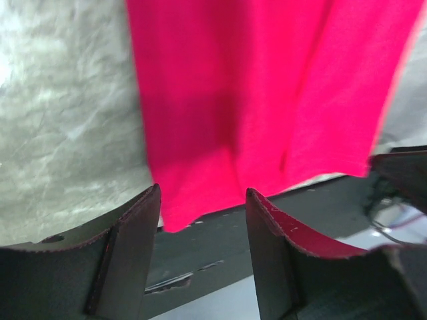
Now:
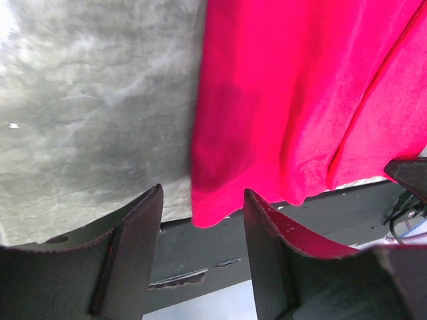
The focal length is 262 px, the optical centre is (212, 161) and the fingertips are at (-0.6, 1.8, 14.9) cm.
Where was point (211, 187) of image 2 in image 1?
[172, 196]
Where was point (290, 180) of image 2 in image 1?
[246, 182]
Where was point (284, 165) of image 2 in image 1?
[237, 167]
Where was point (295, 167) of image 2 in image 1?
[247, 169]
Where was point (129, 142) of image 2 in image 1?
[94, 166]
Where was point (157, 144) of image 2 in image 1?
[119, 165]
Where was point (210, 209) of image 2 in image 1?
[176, 214]
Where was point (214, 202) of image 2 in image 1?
[178, 208]
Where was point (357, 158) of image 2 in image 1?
[305, 156]
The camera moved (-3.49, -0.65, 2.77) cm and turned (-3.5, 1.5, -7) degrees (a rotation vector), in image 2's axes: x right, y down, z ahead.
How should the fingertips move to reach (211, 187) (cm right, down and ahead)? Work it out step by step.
In image 1: (172, 196)
Lens distortion: small
Without the rotation = (172, 196) rotated by (3.5, -1.5, 7) degrees = (162, 174)
Disparity in x = 162 − 211 = -49 px
Pixels from centre = 162 − 212 = -50 px
Depth = (focal length × move right − pixels from centre × move ahead) / disparity = (262 × (-3.49) − (-50) × 2.77) / (-49) = (-914.38 − (-138.5)) / (-49) = -775.88 / (-49) = 15.8 cm
Right of the camera = (x − centre x) × depth / focal length = (211 − 212) × 15.8 / 262 = -0.1 cm
Down from the camera = (y − centre y) × depth / focal length = (187 − 161) × 15.8 / 262 = 1.6 cm
Offset = (right, down, depth) − fingertips = (-0.1, 1.6, 15.8) − (-0.6, 1.8, 14.9) = (0.5, -0.2, 0.9) cm
If I closed now, would that point be between the fingertips? maybe
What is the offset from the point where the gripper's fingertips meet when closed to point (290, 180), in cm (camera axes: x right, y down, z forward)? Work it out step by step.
In image 1: (246, 182)
Lens distortion: small
Without the rotation = (246, 182) rotated by (3.5, -1.5, 7) degrees = (237, 169)
Disparity in x = 237 − 290 = -53 px
Pixels from centre = 237 − 212 = 25 px
Depth = (focal length × move right − pixels from centre × move ahead) / disparity = (262 × (-3.49) − 25 × 2.77) / (-53) = (-914.38 − 69.25) / (-53) = -983.63 / (-53) = 18.6 cm
Right of the camera = (x − centre x) × depth / focal length = (290 − 212) × 18.6 / 262 = 5.5 cm
Down from the camera = (y − centre y) × depth / focal length = (180 − 161) × 18.6 / 262 = 1.3 cm
Offset = (right, down, depth) − fingertips = (5.5, 1.3, 18.6) − (-0.6, 1.8, 14.9) = (6.1, -0.5, 3.7) cm
If I closed now, would that point be between the fingertips? no
